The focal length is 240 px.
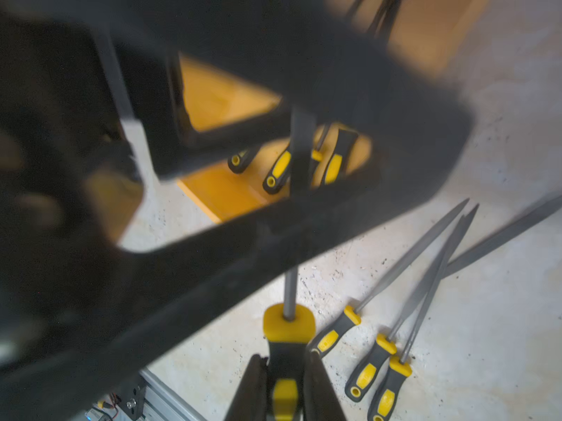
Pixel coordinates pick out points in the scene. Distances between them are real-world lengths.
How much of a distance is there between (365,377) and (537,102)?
21.3cm

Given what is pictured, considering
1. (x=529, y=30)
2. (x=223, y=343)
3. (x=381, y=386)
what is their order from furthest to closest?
(x=223, y=343), (x=381, y=386), (x=529, y=30)

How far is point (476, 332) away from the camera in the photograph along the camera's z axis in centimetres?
16.4

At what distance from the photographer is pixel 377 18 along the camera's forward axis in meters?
0.175

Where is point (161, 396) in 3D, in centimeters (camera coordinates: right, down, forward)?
(-17.0, 24.8, 32.9)

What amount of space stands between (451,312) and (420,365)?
0.161 feet

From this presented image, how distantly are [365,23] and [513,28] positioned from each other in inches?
3.54

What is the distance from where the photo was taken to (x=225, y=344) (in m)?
0.270

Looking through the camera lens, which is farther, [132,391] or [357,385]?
[132,391]

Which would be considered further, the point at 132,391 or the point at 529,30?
the point at 132,391

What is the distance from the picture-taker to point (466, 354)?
6.60 inches

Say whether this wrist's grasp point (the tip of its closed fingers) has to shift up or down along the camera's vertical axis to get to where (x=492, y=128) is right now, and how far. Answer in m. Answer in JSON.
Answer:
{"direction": "up", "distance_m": 0.104}

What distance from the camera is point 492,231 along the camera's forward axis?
15.7cm

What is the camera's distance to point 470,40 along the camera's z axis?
0.508 ft

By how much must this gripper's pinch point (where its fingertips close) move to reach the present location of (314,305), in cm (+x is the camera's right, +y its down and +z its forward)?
(2.9, 2.9, 12.6)

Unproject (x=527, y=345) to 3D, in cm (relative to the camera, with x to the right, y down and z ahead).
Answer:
(16.6, 8.5, 15.2)

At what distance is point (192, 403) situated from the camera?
0.997ft

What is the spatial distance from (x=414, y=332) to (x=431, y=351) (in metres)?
0.020

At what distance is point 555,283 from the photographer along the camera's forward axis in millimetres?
144

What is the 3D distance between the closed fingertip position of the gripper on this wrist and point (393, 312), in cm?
13.3

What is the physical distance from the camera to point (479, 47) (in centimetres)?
15.3

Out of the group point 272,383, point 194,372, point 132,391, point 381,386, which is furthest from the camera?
point 132,391

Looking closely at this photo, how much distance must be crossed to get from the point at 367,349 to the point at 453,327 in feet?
0.224

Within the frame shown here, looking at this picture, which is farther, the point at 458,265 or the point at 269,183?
the point at 269,183

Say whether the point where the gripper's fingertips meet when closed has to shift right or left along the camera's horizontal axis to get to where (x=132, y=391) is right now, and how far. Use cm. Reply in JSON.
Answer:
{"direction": "left", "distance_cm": 21.9}

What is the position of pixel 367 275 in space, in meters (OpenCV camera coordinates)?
(0.073, 0.051, 0.195)
